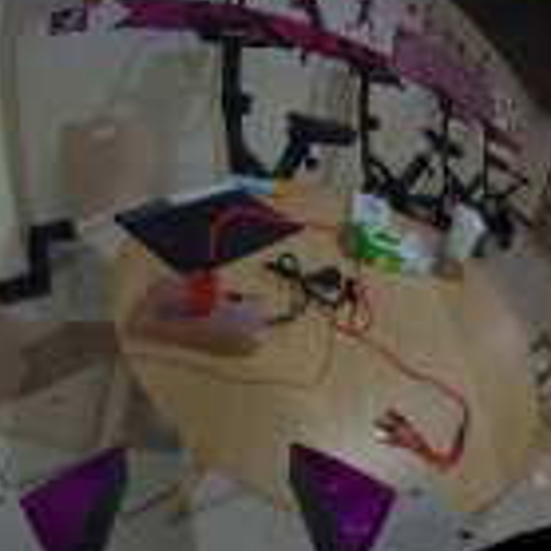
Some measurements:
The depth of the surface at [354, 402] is 0.412 meters.
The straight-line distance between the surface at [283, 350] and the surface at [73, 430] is 0.537 meters.
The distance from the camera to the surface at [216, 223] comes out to 0.672 meters.
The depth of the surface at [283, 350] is 0.454 meters.
